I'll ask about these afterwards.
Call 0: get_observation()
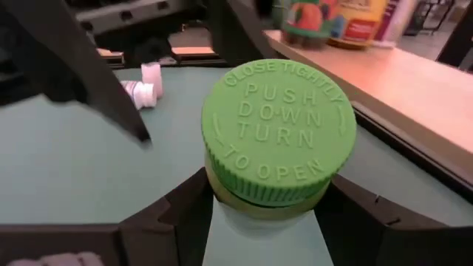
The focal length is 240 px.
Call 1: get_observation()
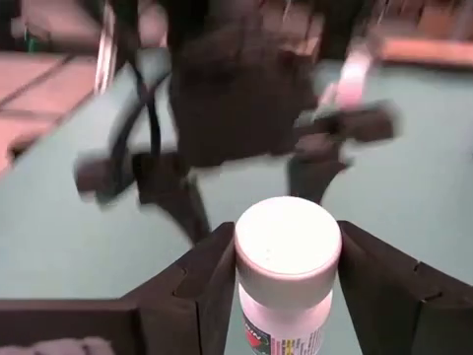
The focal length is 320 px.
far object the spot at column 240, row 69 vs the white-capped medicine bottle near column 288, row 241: the spot at column 240, row 69
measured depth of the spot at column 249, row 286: 9.4cm
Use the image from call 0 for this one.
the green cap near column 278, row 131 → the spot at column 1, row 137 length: 40.2cm
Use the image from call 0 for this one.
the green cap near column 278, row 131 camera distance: 6.9cm
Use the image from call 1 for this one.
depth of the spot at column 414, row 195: 31.1cm
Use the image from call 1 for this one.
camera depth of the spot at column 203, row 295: 6.2cm
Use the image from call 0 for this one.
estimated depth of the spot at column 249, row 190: 6.7cm
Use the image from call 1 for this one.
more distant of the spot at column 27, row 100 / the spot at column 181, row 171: the spot at column 27, row 100
